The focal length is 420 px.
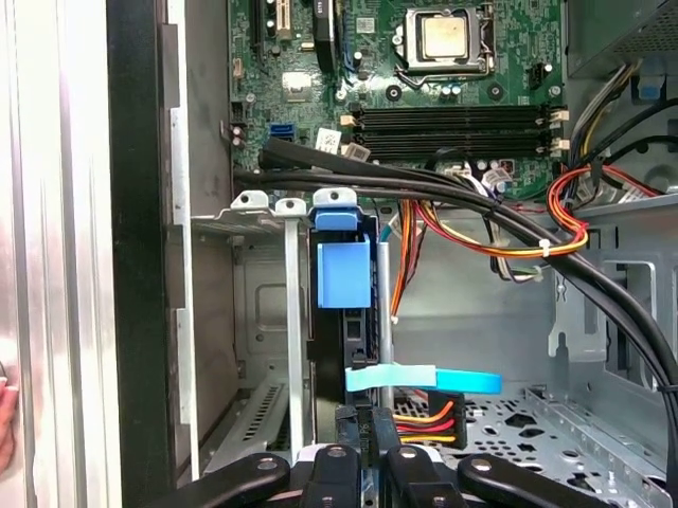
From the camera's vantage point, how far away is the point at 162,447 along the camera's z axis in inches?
6.04

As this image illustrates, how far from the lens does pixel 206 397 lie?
9.15 inches

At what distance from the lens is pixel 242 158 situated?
0.308 metres

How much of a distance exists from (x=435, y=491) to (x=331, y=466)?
0.028m

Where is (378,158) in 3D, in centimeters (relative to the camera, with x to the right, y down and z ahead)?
(2.8, -7.3, 30.1)

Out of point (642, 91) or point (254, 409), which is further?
point (642, 91)

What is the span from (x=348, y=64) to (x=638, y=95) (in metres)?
0.221

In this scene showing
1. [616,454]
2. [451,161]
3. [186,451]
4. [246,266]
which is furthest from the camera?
[246,266]

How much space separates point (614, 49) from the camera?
10.72 inches

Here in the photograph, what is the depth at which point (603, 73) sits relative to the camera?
30.8 cm

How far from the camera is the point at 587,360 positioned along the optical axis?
0.267m

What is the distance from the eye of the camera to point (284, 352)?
0.323 meters

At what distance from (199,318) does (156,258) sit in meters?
0.090

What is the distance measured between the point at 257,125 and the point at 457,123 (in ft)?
0.477

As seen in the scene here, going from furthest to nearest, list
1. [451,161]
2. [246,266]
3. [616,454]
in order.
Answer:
[246,266] > [451,161] > [616,454]

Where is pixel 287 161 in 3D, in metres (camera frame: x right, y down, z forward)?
(-0.031, -0.059, 0.254)

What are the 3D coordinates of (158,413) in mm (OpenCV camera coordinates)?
(-67, 57, 153)

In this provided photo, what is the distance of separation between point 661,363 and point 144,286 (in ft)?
0.750

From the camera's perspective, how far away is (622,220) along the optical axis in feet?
0.815

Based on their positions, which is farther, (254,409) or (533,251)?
(254,409)

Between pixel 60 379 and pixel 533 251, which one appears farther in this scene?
pixel 60 379

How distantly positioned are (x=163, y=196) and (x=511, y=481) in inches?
5.57

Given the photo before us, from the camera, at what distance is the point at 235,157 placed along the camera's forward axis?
0.308 metres
